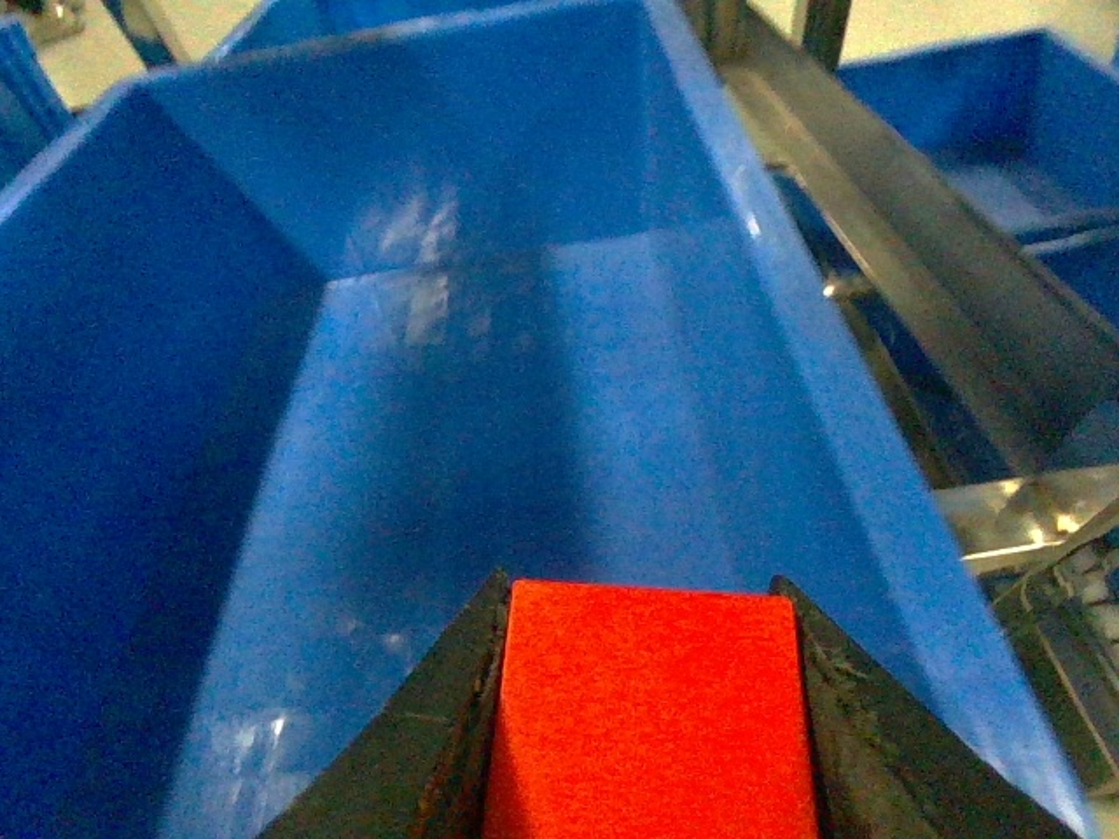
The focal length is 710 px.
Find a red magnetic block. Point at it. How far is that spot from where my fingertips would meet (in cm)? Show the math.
Where the fingertips would meet: at (641, 595), depth ≈ 10.1 cm
Red magnetic block: at (651, 707), depth ≈ 7.6 cm
Ahead = object depth - fingertip depth = 7.6 - 10.1 = -2.5 cm
Right of the fingertips ≈ -0.1 cm
Down from the fingertips ≈ 0.6 cm
Straight-line distance = √(ahead² + right² + down²) = √((-2.5)² + (-0.1)² + 0.6²) = 2.6 cm
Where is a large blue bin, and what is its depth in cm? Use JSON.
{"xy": [417, 306], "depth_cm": 52.9}
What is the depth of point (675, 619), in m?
0.08
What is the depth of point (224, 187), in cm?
49.6
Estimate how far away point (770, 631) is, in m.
0.09
